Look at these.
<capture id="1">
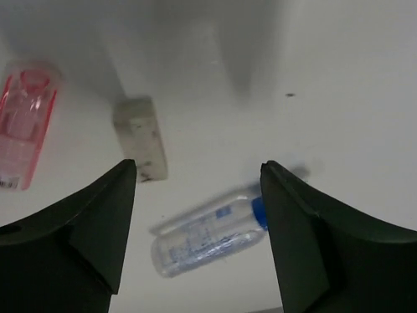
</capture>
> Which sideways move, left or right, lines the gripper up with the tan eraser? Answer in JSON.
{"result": "left"}
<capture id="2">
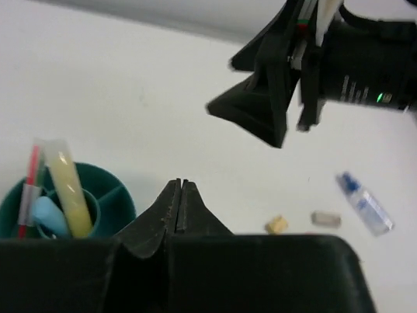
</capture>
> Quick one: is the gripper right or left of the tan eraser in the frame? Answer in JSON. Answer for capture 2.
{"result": "left"}
